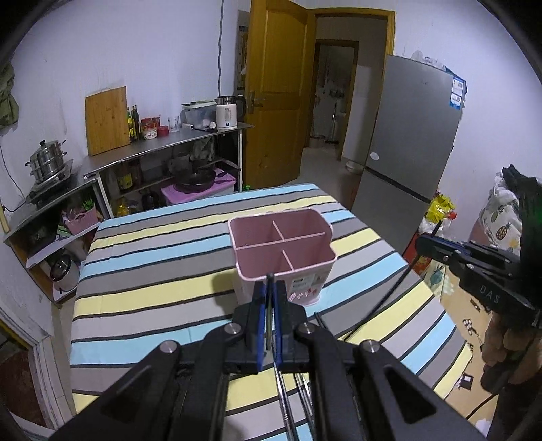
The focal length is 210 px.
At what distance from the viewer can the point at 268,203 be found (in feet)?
2.015

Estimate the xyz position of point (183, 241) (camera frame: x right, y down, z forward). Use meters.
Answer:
(-0.195, 0.018, 0.453)

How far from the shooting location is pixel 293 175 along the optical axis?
2.307 metres

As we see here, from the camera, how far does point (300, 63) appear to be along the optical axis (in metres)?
1.440

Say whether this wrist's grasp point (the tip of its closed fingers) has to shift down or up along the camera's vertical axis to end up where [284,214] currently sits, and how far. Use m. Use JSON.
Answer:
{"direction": "up", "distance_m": 0.065}

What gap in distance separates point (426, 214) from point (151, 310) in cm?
156.0

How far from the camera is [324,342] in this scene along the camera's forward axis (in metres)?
0.069

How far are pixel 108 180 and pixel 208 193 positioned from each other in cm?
74.2

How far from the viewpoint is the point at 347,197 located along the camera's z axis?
2.146 metres

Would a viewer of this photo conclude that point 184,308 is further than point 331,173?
No

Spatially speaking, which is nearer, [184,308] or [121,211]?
[184,308]

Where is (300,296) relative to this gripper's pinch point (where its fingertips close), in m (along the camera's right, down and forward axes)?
(0.053, 0.070, 0.199)

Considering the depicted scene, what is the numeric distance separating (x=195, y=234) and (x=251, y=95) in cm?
136.3

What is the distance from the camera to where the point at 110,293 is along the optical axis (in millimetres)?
318

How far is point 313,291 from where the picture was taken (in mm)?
335

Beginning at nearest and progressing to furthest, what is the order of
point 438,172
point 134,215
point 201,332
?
point 201,332 → point 134,215 → point 438,172

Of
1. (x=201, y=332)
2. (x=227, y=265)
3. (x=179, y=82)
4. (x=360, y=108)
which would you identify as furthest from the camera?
(x=360, y=108)

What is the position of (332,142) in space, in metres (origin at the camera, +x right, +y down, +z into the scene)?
(1.257, -1.761, 3.659)

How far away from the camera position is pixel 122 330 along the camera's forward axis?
0.268m

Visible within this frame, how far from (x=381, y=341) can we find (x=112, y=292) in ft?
1.698

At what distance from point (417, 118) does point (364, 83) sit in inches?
81.40

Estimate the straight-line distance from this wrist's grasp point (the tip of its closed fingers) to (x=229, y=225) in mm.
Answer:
178

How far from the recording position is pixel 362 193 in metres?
1.269

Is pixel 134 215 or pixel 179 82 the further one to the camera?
pixel 179 82

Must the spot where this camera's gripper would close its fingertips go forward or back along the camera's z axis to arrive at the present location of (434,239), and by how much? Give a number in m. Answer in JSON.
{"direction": "forward", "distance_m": 0.019}

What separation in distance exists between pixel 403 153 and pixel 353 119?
82.90 inches

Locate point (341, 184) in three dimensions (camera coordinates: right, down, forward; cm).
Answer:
(89.4, -59.8, 238.6)
